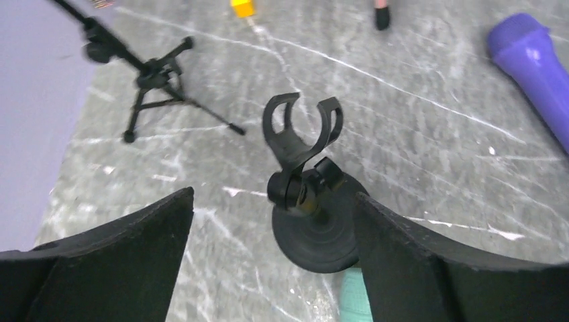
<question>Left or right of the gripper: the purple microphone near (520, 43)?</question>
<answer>right</answer>
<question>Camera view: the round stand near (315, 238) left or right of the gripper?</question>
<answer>right</answer>
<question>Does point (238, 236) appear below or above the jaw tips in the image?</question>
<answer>below</answer>
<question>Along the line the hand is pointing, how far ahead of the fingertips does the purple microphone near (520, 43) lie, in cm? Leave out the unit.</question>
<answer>19.4</answer>
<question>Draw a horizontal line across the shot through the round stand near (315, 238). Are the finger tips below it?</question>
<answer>no</answer>
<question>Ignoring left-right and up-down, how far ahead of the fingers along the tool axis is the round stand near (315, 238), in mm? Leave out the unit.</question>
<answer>53</answer>
